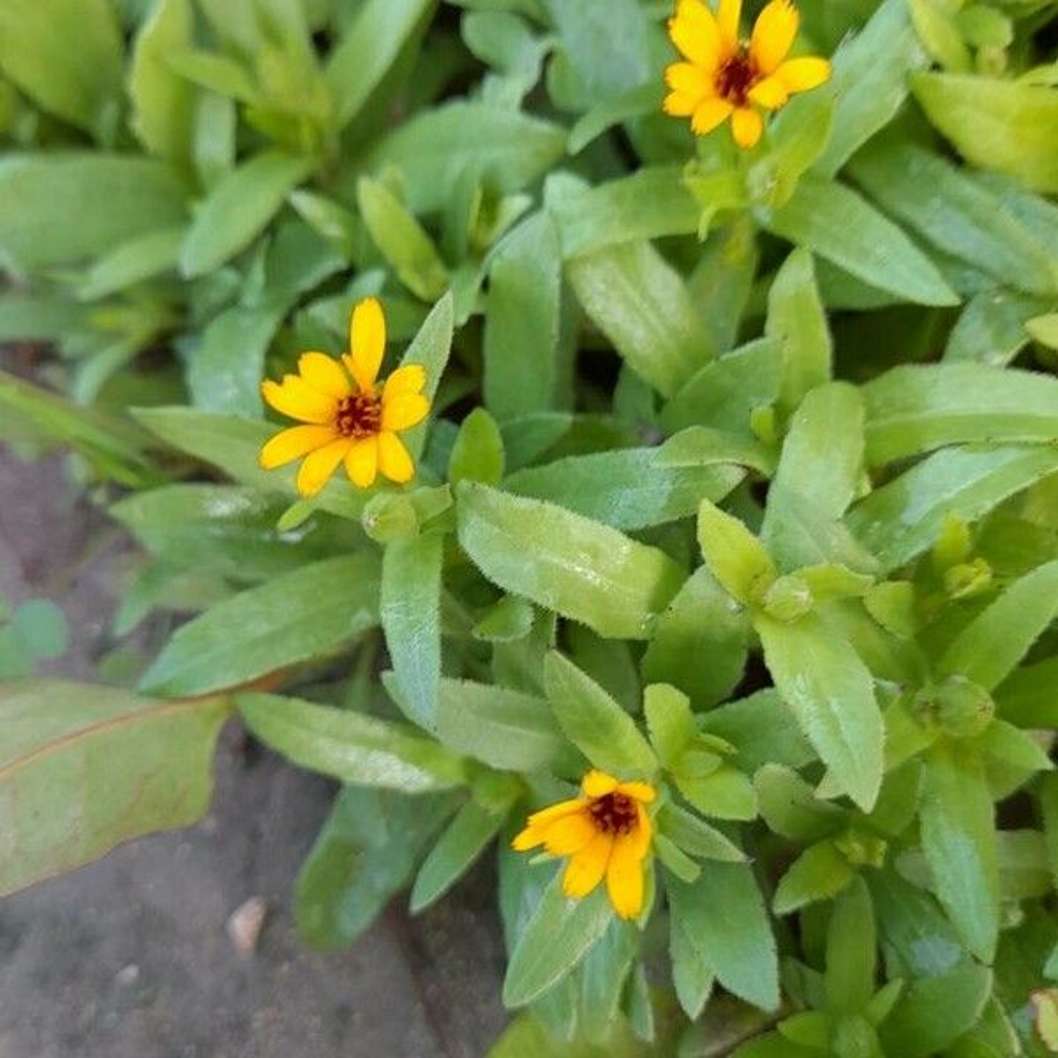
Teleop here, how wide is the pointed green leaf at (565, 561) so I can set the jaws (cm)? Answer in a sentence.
Measured across, the pointed green leaf at (565, 561) comes to 1.1 cm.
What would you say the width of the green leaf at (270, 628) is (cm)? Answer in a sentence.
The physical width of the green leaf at (270, 628) comes out to 1.0 cm.
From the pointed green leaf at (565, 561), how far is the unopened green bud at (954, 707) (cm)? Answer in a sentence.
The pointed green leaf at (565, 561) and the unopened green bud at (954, 707) sit about 4.7 cm from each other.
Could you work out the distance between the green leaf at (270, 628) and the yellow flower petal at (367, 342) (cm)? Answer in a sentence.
In the real scene, the green leaf at (270, 628) and the yellow flower petal at (367, 342) are separated by 5.3 cm, point to point.
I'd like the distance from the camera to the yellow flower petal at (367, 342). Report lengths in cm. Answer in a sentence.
The yellow flower petal at (367, 342) is at a depth of 23.7 cm.
